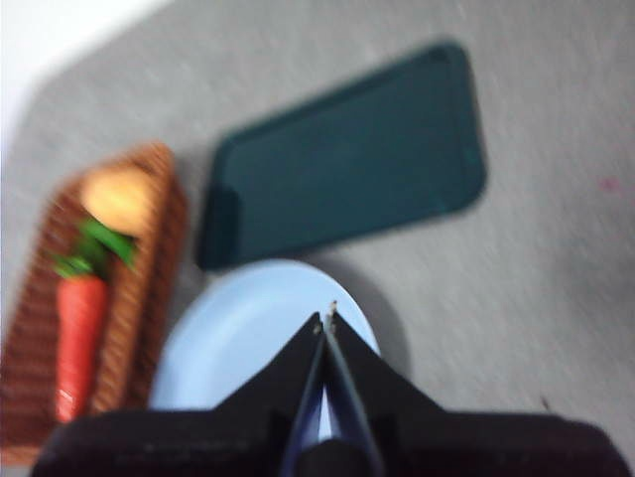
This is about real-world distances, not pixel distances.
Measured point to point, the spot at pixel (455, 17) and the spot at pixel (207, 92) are 0.293 m apart.
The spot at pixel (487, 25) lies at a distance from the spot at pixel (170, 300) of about 0.363 m.
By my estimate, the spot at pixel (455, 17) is 0.369 m from the camera.
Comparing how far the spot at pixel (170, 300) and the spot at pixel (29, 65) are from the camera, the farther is the spot at pixel (29, 65).
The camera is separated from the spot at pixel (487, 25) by 0.350 m.
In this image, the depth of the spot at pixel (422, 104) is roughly 0.347 m.
